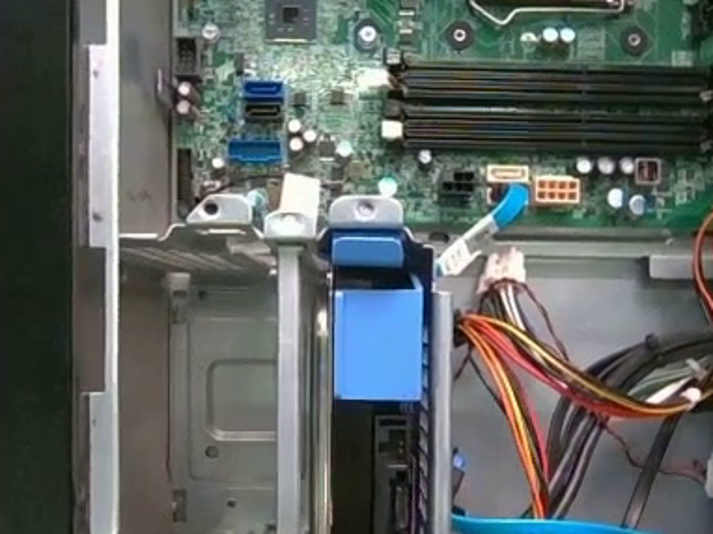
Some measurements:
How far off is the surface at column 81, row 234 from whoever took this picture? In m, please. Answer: 0.164 m.
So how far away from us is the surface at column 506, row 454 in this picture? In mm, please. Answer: 328 mm.
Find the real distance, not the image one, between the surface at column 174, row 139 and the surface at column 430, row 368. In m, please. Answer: 0.186 m.
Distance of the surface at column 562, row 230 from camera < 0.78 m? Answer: Yep.
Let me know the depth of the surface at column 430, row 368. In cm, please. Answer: 18.6 cm.
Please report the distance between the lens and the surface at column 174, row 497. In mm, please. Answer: 323 mm.
